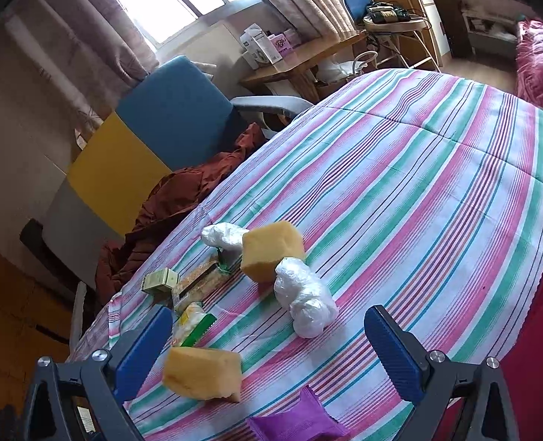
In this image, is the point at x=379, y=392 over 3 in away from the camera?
Yes

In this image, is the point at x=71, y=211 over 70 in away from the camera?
No

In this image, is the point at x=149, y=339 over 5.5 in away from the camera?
No

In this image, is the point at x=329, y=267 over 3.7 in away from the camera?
Yes

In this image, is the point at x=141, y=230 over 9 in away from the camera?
Yes

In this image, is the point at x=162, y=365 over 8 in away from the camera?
Yes

